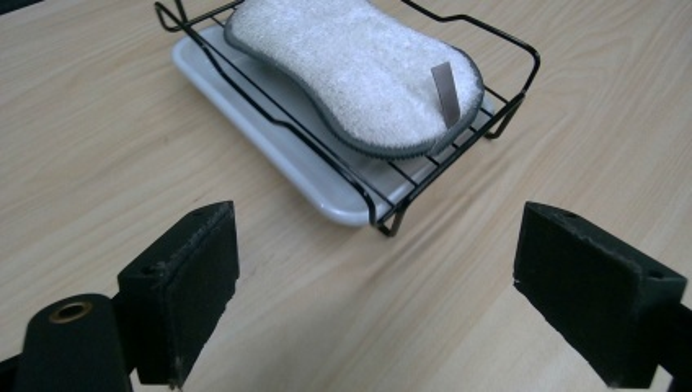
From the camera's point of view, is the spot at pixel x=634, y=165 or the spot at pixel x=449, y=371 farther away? The spot at pixel x=634, y=165.
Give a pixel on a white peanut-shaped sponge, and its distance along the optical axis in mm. x=359, y=74, 192mm
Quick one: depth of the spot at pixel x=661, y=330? 65mm.
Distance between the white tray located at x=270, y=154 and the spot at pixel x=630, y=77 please 297mm.
